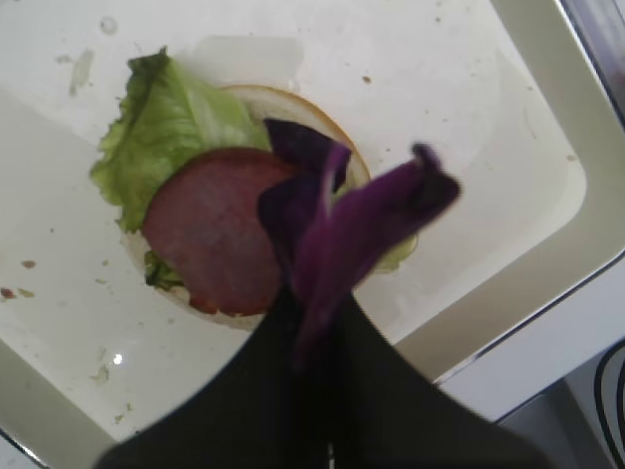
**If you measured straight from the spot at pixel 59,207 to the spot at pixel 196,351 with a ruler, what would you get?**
It comes to 3.2 inches.

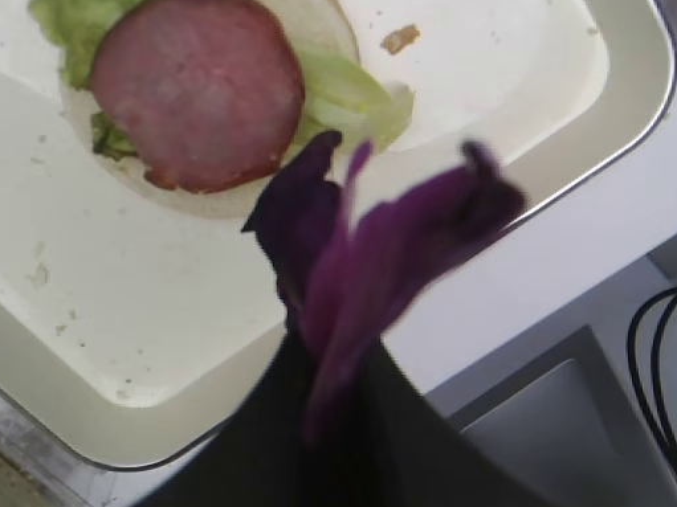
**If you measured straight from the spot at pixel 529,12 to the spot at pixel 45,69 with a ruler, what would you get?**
It comes to 6.4 inches.

